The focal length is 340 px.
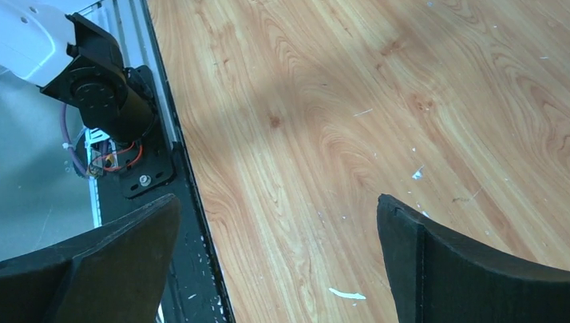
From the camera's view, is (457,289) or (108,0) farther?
(108,0)

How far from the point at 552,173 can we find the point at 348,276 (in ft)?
0.702

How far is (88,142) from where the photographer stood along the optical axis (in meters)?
0.480

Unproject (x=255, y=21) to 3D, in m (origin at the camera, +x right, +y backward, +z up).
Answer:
(-0.043, -0.496, 0.203)

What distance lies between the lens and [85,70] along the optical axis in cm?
33.3

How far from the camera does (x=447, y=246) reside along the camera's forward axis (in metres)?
0.087

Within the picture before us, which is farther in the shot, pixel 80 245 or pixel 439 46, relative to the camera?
pixel 439 46

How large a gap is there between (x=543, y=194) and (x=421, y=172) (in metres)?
0.108

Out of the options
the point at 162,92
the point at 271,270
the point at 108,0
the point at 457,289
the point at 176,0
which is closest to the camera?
the point at 457,289

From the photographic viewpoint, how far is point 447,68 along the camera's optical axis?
38.6cm

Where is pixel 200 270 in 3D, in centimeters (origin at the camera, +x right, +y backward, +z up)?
(-8.9, -36.5, -11.5)

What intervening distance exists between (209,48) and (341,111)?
22.7 cm

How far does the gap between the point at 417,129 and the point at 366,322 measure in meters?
0.200

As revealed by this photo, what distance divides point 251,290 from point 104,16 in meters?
0.533

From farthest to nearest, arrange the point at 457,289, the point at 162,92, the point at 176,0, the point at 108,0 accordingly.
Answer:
the point at 108,0
the point at 176,0
the point at 162,92
the point at 457,289

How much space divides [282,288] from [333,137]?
0.169 metres

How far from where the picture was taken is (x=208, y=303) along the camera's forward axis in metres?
0.349

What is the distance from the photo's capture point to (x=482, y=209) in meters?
0.318

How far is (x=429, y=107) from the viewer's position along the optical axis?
372mm

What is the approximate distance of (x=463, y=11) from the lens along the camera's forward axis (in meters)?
0.410

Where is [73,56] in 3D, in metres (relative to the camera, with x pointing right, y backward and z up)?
(-0.200, -0.326, 0.100)

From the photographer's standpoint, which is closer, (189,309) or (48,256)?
(48,256)

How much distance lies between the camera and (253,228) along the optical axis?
1.214 ft
